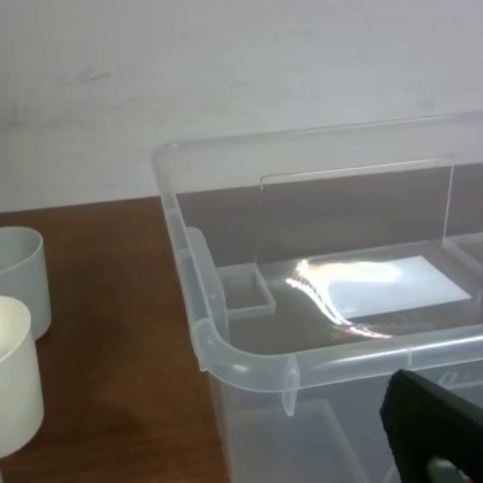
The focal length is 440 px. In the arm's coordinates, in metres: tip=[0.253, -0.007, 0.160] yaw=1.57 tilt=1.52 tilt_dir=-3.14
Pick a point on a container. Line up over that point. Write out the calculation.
Container: at (389, 248)
Spot straight below the gripper: below the picture
Gap right in the picture ≈ 0.206 m
Gap up in the picture ≈ 0.326 m
Picture right, in the arm's axes = (cos(yaw), sin(yaw)) = (cos(1.57), sin(1.57)) = (0.001, 1.000)
Picture up, in the arm's axes = (-sin(yaw), cos(yaw)) = (-1.000, 0.001)
Move = gap right × picture right + gap up × picture up = 0.206 × (0.001, 1.000) + 0.326 × (-1.000, 0.001) = (-0.326, 0.206) m
Goal = tip + move = (0.253, -0.007) + (-0.326, 0.206) = (-0.073, 0.199) m
Length of the move = √((-0.326)² + 0.206²) = 0.386 m
Lined up to begin with (within 0.02 m)? 0.386 ≥ 0.02, so no
